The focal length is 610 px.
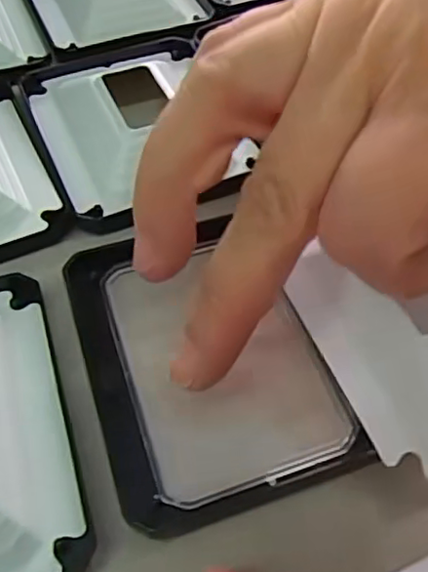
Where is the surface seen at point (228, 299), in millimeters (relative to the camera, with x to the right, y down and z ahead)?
(3, 3, 137)

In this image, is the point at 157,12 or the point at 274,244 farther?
the point at 157,12

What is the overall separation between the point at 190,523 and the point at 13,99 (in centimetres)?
15.8

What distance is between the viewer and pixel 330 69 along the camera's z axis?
125 millimetres

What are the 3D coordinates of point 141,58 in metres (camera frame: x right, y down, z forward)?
(-0.028, -0.090, 0.236)

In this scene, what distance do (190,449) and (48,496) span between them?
0.036m

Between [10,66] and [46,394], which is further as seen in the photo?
[10,66]

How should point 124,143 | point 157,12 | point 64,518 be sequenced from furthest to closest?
point 157,12, point 124,143, point 64,518

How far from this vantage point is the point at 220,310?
0.452ft

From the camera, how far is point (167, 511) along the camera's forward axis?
0.140m

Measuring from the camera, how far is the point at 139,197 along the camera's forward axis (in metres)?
0.132

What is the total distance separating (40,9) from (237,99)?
167 mm

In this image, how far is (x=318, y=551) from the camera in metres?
0.142

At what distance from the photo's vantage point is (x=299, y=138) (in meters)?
0.127

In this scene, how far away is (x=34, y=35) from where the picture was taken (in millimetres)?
239

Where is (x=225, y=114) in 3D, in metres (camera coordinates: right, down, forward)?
(0.002, -0.036, 0.127)

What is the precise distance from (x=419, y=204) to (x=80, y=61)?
0.537 feet

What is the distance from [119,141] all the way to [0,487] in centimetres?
10.8

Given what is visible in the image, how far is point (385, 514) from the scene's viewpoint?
0.145m

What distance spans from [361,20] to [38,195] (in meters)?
0.109

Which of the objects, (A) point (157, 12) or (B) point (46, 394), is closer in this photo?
(B) point (46, 394)

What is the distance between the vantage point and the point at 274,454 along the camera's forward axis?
0.518 feet

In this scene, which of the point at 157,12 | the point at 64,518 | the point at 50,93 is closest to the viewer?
the point at 64,518
